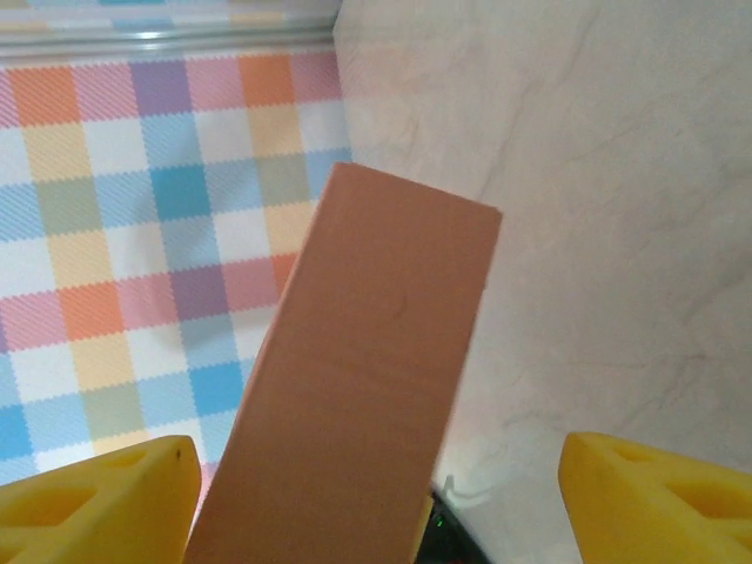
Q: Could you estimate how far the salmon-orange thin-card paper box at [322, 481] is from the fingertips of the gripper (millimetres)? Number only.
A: 15
